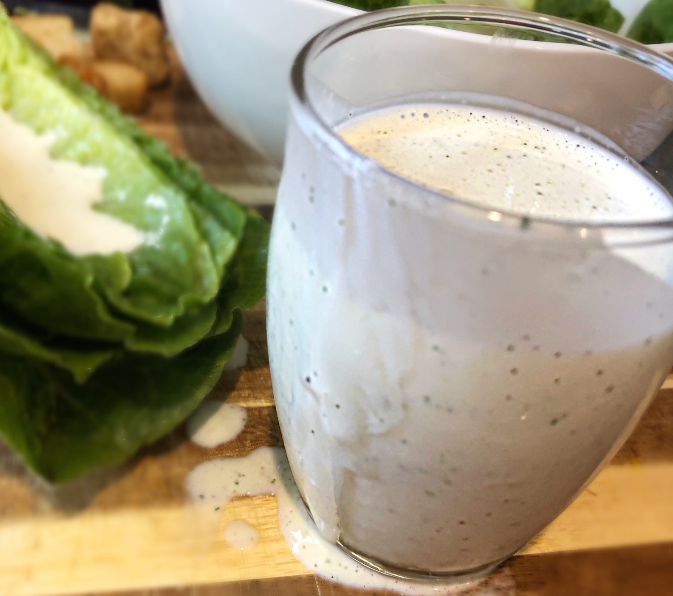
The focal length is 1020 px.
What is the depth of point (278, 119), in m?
0.189
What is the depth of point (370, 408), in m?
0.127
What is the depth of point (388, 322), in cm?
12.2
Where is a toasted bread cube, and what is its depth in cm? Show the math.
Position in the image: (53, 34)
Edges: (12, 17), (87, 53)
Size in the image = sqrt((87 - 12)^2 + (53 - 17)^2) = 83 px
Actual size: about 2.0 cm
Depth = focal length * actual size / size in the image = 1020 * 2.0 / 83 = 24.6 cm
